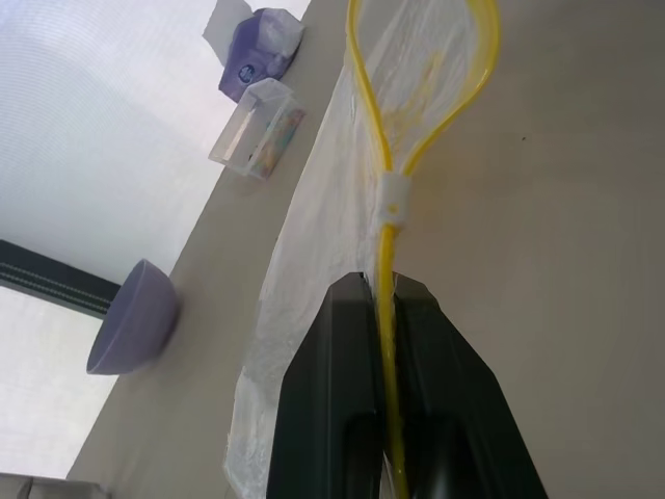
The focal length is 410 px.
The point at <275, 149> has a depth from the camera of 446 mm.
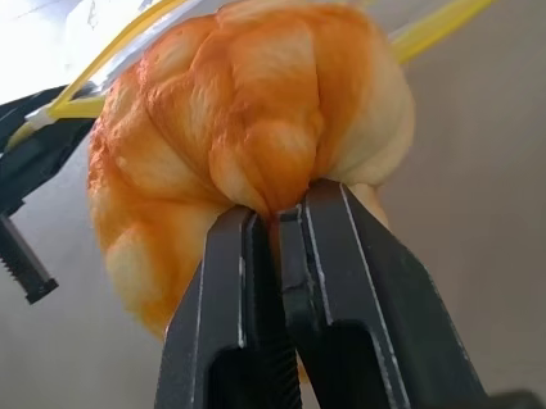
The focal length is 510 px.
The point at <247, 327> has a depth from the camera of 65 mm.
